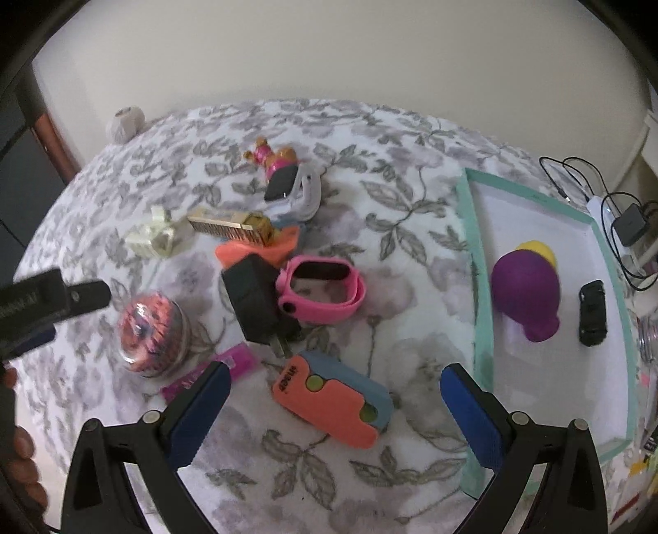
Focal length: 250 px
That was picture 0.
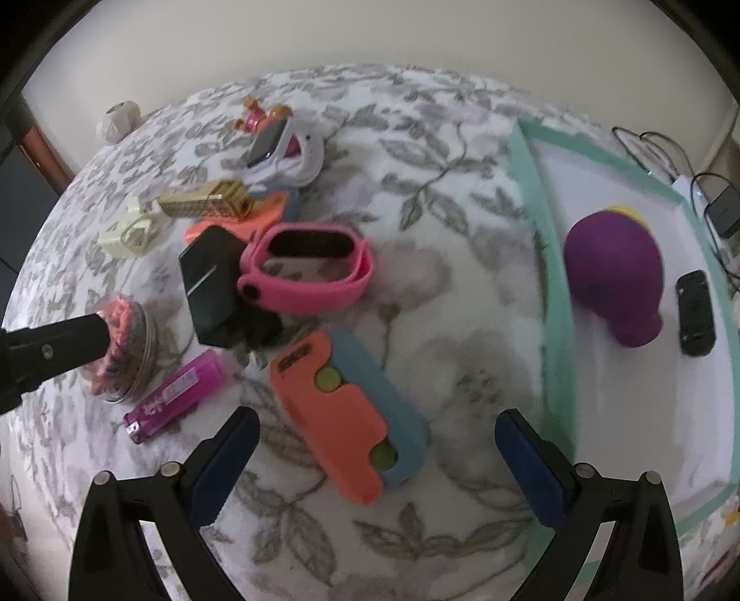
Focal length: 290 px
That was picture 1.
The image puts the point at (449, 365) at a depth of 5 inches.
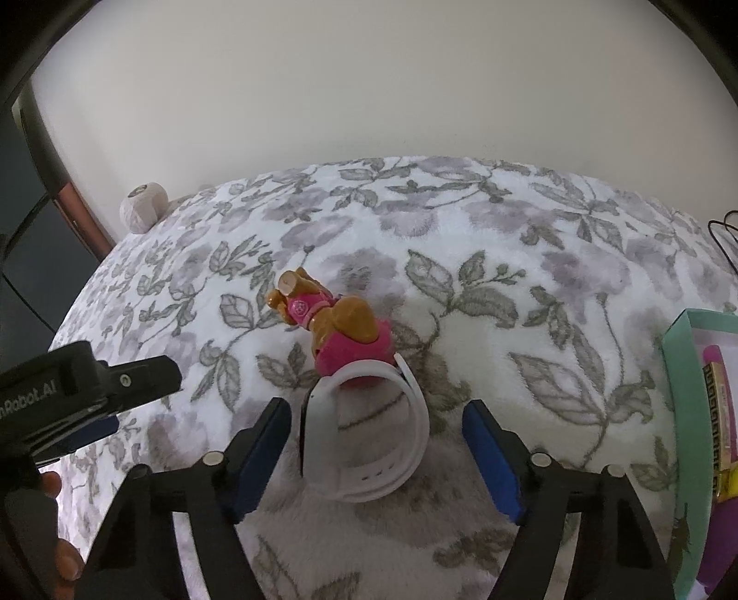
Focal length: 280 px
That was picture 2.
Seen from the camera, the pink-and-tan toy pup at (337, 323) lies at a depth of 5 inches.
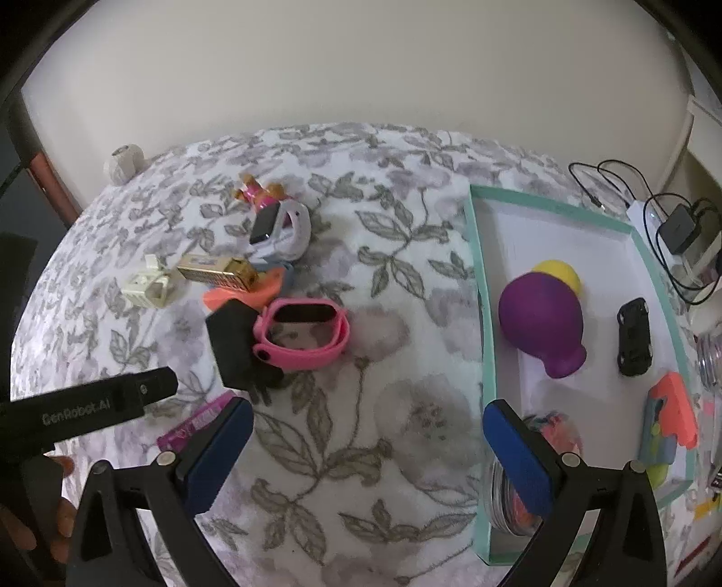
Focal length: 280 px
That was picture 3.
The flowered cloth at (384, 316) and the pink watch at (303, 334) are 2 inches apart.
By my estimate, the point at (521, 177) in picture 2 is 9 inches from the camera.
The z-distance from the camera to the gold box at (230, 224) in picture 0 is 7 inches.
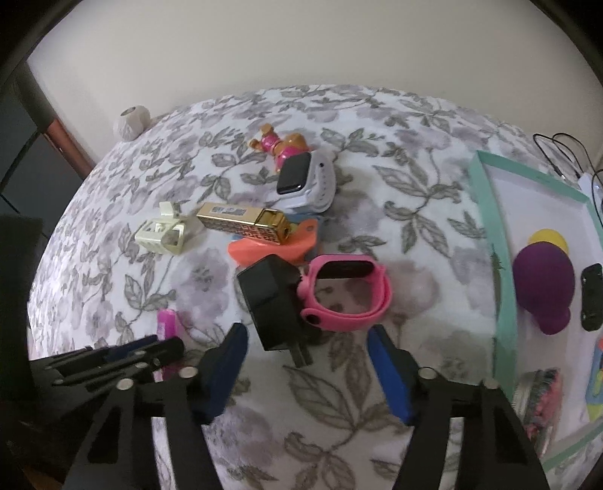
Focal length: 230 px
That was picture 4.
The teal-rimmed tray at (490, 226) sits 6 inches from the camera.
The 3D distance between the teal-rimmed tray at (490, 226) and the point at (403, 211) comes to 3 inches.
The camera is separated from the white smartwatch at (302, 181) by 6 inches.
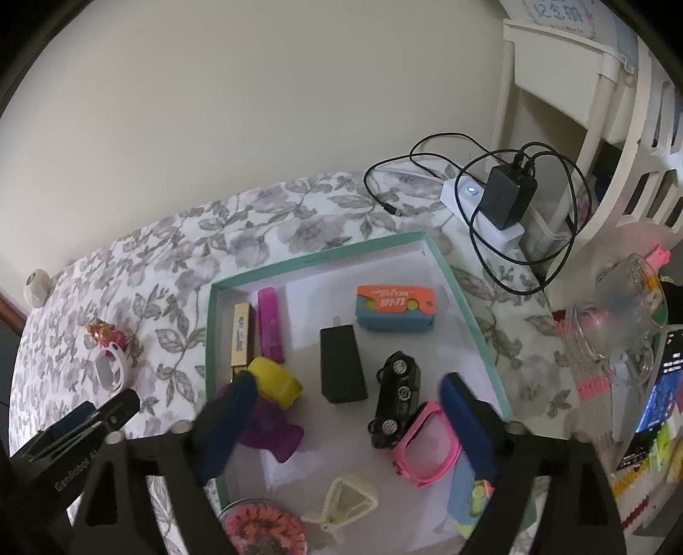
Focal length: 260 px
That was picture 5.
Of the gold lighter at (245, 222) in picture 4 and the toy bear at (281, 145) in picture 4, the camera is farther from the toy bear.
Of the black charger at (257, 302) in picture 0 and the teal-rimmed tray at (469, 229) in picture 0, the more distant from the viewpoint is the teal-rimmed tray.
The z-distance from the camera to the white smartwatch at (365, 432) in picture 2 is 5 inches.
